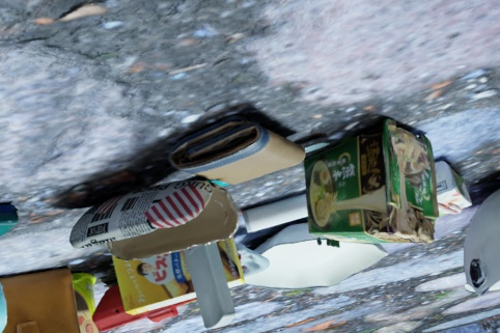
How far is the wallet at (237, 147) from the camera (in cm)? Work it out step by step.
Endpoints: (169, 158), (305, 151)
Physical size: about 12.3 cm
Apparent size = sqrt((305 - 169)^2 + (158 - 151)^2) = 136 px
Focal length: about 950 px
Distance = focal length * physical size / apparent size = 950 * 12.3 / 136 = 85.9 cm
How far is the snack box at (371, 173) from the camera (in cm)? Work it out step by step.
Endpoints: (306, 180), (436, 180)
Physical size: about 13.2 cm
Apparent size = 436 - 306 = 130 px
Distance = focal length * physical size / apparent size = 950 * 13.2 / 130 = 96.5 cm
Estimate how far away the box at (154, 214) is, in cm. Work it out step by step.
Endpoints: (69, 240), (235, 203)
Physical size: about 16.3 cm
Apparent size = sqrt((235 - 69)^2 + (240 - 203)^2) = 170 px
Distance = focal length * physical size / apparent size = 950 * 16.3 / 170 = 91.1 cm
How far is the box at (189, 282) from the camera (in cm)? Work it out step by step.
Endpoints: (105, 293), (268, 266)
Physical size: about 20.6 cm
Apparent size = sqrt((268 - 105)^2 + (293 - 266)^2) = 165 px
Distance = focal length * physical size / apparent size = 950 * 20.6 / 165 = 118.6 cm
